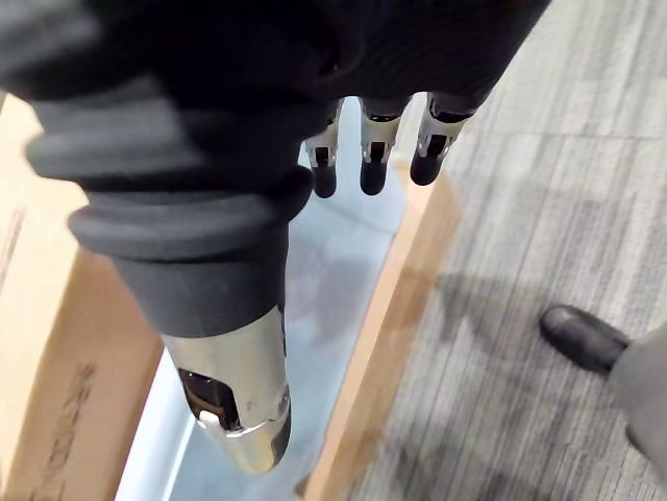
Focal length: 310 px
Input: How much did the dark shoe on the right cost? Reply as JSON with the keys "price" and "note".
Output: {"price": null, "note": "The price can't be told from the photo."}
Input: camera to the point at (123, 63) distance pls
I need it in inches.
Output: It's roughly 1.5 inches from the lens.
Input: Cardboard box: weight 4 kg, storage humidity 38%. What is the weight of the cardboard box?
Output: 4 kg
Input: Between the point at (428, 325) and the point at (364, 297), which is nearer the lens?
Output: The point at (364, 297) sits closer.
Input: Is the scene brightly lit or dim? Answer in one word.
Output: Bright
Input: Find the depth of the point @ (379, 344). I need it in inches.
Output: It's roughly 19.7 inches from the lens.
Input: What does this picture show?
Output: A black robotic hand with metallic fingertips reaches over an open cardboard box on a grey carpeted floor, with a person's dark shoe at the right.
Input: Need depth of the point at (213, 434) from the camera. I need it in inches.
Output: Approximately 3.0 inches.
